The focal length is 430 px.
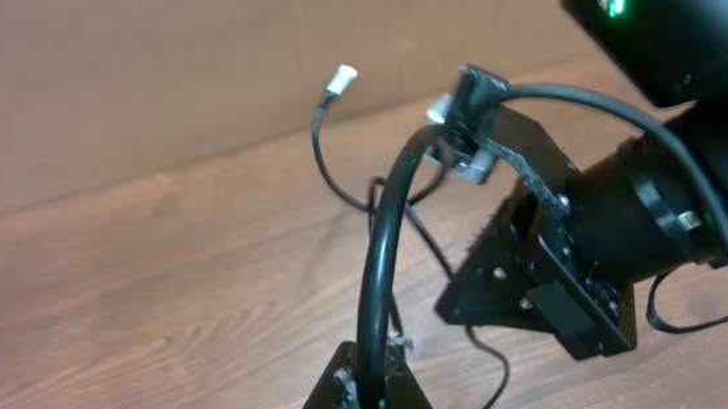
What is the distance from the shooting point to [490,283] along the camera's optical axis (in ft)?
0.731

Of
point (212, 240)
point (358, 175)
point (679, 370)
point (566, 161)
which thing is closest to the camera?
point (566, 161)

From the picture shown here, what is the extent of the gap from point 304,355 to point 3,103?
44.6 centimetres

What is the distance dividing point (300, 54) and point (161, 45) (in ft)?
0.539

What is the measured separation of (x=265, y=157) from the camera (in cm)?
64.6

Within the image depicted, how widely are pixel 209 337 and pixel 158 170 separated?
0.278m

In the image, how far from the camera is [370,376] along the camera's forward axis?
3.13 inches

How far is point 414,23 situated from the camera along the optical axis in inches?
22.73

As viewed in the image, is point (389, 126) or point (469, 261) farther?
point (389, 126)

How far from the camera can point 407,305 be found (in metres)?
0.510

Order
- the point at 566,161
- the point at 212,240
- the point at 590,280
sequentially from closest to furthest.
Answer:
the point at 590,280 < the point at 566,161 < the point at 212,240

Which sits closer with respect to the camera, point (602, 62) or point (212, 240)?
point (212, 240)

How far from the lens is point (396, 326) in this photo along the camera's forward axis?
496 mm

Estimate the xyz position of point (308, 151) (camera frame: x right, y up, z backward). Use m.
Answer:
(-0.083, 0.079, -0.646)

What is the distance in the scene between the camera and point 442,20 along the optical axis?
58.8 centimetres

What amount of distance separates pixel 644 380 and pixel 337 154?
1.560 feet

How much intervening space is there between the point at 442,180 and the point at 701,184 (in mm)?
450

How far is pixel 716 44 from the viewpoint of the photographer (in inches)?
5.33

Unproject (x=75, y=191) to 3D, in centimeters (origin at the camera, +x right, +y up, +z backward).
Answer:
(-41.7, 1.9, -62.5)

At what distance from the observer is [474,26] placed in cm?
61.5

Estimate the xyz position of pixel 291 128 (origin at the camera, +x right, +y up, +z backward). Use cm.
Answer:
(-11.0, 11.7, -66.1)

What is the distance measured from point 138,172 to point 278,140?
8.20 inches

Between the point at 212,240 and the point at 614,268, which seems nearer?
the point at 614,268
